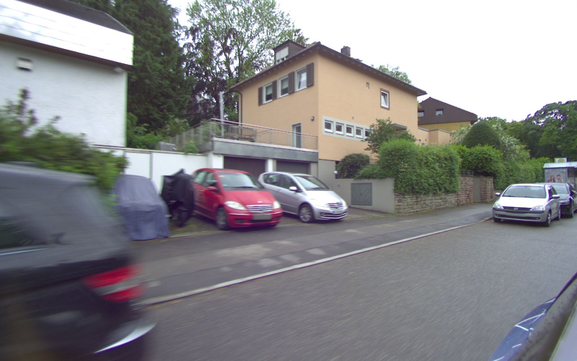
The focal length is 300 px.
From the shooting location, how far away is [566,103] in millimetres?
61127

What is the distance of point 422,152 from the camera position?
1403cm

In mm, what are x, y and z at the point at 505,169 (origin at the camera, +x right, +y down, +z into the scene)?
(16096, -797, 22453)

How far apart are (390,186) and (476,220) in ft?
11.7

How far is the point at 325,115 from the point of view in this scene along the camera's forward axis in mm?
17451

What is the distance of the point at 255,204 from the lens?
25.6 feet

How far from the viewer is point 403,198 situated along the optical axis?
13.3 metres

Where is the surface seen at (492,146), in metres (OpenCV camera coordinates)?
(14.30, -2.28, 21.15)

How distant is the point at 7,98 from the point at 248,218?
8.29 meters

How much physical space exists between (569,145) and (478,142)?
53.1 meters

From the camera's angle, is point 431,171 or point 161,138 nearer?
point 431,171

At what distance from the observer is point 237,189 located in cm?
810

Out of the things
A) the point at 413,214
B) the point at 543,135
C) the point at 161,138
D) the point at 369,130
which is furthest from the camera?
the point at 543,135

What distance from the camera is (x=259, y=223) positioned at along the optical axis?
25.8 ft

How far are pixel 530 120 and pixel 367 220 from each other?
3024 inches

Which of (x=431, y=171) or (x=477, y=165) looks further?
(x=477, y=165)

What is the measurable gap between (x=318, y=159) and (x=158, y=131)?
1484cm

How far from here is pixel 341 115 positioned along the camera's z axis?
18.4 meters

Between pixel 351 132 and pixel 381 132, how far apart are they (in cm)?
306

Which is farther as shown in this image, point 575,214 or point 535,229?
point 575,214

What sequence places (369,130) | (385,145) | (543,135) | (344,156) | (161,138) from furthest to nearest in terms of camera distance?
(543,135) > (161,138) > (369,130) > (344,156) > (385,145)

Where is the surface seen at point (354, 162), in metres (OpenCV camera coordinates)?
(3.33, -0.90, 15.23)

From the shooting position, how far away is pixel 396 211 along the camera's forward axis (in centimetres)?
1344
